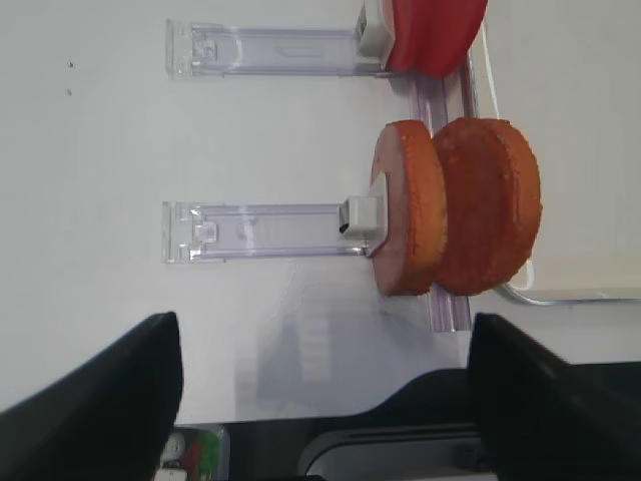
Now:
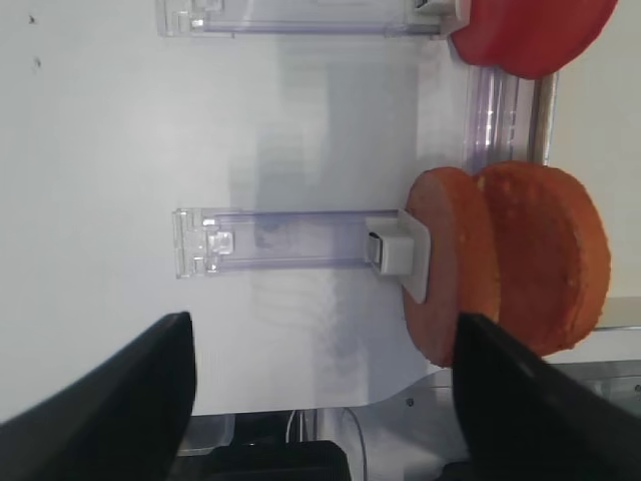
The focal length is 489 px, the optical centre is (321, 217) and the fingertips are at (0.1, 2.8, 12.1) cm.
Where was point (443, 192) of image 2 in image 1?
[396, 134]
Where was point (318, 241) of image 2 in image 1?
[295, 233]
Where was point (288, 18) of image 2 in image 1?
[266, 64]
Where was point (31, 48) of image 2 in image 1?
[66, 83]
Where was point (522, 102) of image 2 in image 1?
[452, 113]
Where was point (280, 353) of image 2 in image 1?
[263, 349]
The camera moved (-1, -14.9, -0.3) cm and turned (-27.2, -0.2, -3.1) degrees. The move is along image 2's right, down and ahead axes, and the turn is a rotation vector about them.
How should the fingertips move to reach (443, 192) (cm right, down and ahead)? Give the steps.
In image 1: (396, 134)
Lens distortion: small
Without the rotation = (396, 134) rotated by (27.2, 0.2, 3.1) degrees = (428, -143)
Parallax in y = -143 - 192 = -335 px
Pixels from centre = -143 - 217 = -360 px
Depth = (focal length * move down - pixels from centre * move ahead) / parallax = (489 * (-14.9) - (-360) * (-0.3)) / (-335) = (-7286.1 - 108) / (-335) = -7394.1 / (-335) = 22.1 cm
Right of the camera = (x - centre x) * depth / focal length = (443 - 321) * 22.1 / 489 = 5.5 cm
Down from the camera = (y - centre y) * depth / focal length = (192 - 217) * 22.1 / 489 = -1.1 cm
Offset = (right, down, depth) - fingertips = (5.5, -1.1, 22.1) - (0.1, 2.8, 12.1) = (5.4, -3.9, 10.0) cm
Between the fingers? no
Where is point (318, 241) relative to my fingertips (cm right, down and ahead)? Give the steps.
In image 1: (295, 233)
Lens distortion: small
Without the rotation = (295, 233) rotated by (27.2, 0.2, 3.1) degrees = (300, -16)
Parallax in y = -16 - 241 = -257 px
Pixels from centre = -16 - 217 = -233 px
Depth = (focal length * move down - pixels from centre * move ahead) / parallax = (489 * (-14.9) - (-233) * (-0.3)) / (-257) = (-7286.1 - 69.9) / (-257) = -7356 / (-257) = 28.6 cm
Right of the camera = (x - centre x) * depth / focal length = (318 - 321) * 28.6 / 489 = -0.2 cm
Down from the camera = (y - centre y) * depth / focal length = (241 - 217) * 28.6 / 489 = 1.4 cm
Offset = (right, down, depth) - fingertips = (-0.2, 1.4, 28.6) - (0.1, 2.8, 12.1) = (-0.3, -1.4, 16.5) cm
Between the fingers? no
